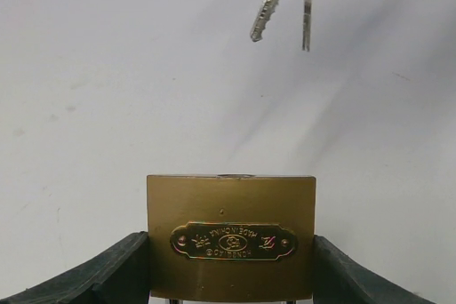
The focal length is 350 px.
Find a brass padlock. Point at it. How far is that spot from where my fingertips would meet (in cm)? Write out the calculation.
Where the fingertips would meet: pixel (232, 240), depth: about 15.0 cm
Brass padlock: pixel (232, 236), depth: about 13.6 cm
Ahead = object depth - fingertip depth = 13.6 - 15.0 = -1.4 cm
Right of the fingertips: about 0.0 cm
Down from the fingertips: about -0.3 cm
Distance = sqrt(ahead^2 + right^2 + down^2) = sqrt((-1.4)^2 + 0.0^2 + (-0.3)^2) = 1.4 cm
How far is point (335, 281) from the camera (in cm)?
10.2
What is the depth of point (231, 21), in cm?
35.3
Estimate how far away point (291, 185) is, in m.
0.137
